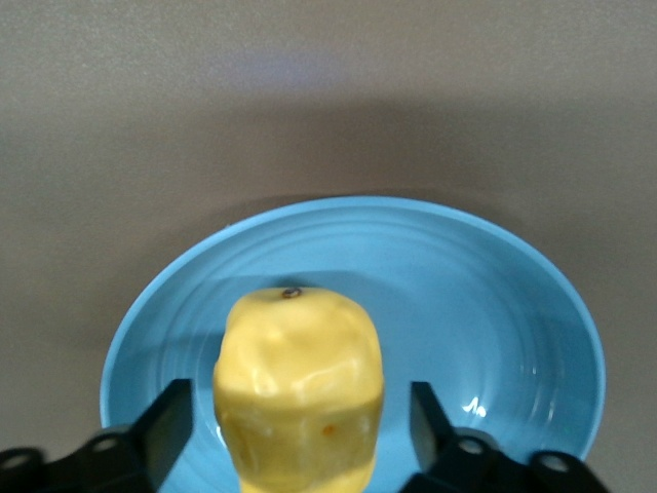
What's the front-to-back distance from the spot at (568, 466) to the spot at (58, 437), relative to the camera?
89 millimetres farther.
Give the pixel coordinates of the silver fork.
This image doesn't seem to have a silver fork in it.
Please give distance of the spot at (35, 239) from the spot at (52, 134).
Approximately 42 millimetres.
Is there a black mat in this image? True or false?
false
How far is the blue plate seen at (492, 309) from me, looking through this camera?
Somewhere near 161 millimetres.
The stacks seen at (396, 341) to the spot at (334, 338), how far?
This photo doesn't show any stacks.
